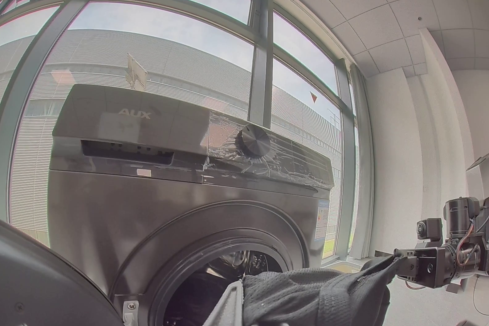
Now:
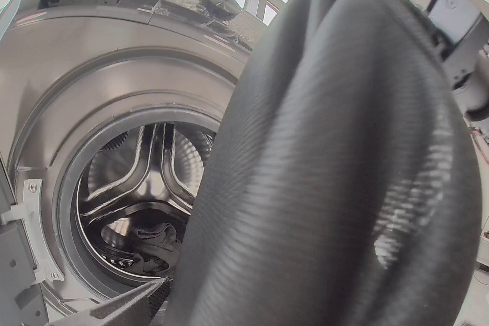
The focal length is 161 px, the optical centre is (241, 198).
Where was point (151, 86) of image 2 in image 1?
[211, 232]
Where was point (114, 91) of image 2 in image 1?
[185, 241]
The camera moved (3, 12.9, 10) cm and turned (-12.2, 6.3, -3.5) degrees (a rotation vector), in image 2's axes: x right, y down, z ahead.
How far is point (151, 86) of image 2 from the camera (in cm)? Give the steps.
Match in image 1: (211, 232)
Lens distortion: too large to triangulate
Depth by eye ≈ 15.1 cm
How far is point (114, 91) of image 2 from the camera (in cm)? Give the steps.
Match in image 1: (185, 241)
Lens distortion: too large to triangulate
Depth by eye ≈ 12.8 cm
